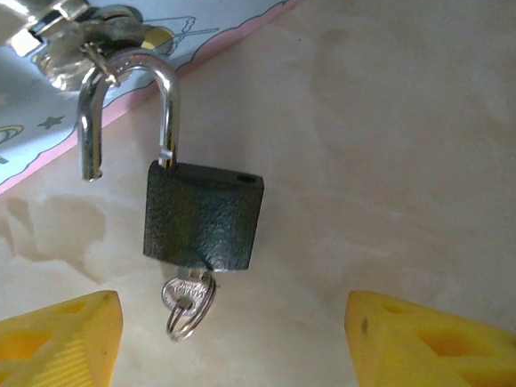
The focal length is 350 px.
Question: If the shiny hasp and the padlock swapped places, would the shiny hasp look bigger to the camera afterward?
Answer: no

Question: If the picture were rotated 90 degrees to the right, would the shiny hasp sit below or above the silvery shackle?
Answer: above

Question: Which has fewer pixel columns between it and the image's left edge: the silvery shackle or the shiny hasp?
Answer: the shiny hasp

